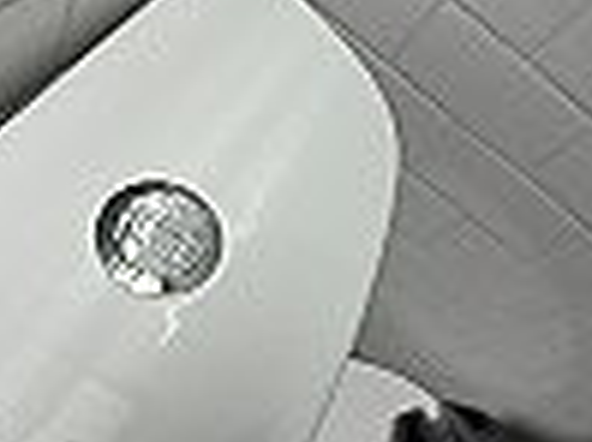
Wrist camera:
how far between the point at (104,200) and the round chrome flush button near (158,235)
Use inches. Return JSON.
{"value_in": 1.1}

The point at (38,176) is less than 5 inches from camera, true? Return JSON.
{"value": false}

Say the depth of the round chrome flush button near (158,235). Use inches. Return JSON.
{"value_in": 9.9}

